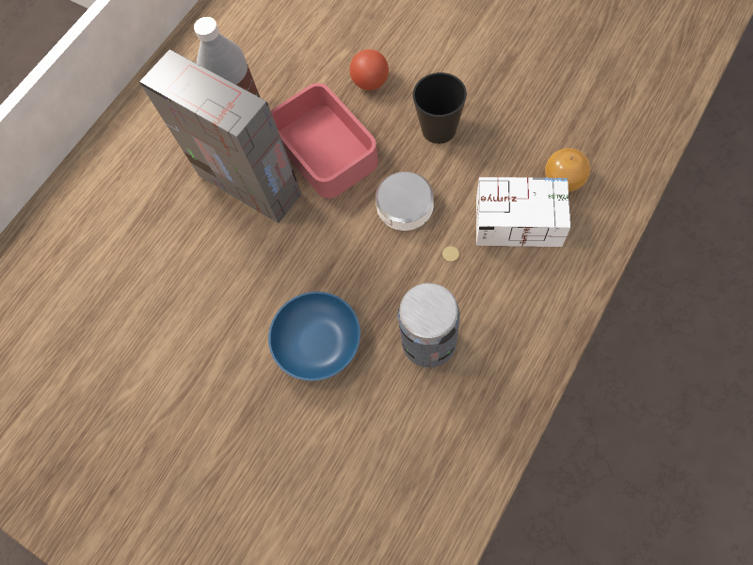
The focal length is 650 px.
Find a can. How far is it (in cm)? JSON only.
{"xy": [405, 201], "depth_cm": 94.5}
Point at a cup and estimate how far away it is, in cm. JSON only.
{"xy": [440, 101], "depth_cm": 100.7}
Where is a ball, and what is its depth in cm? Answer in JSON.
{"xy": [369, 70], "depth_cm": 101.2}
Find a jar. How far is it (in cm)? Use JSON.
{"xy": [428, 324], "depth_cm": 76.8}
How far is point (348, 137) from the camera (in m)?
1.03
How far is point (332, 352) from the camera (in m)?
0.90
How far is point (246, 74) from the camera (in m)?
0.94
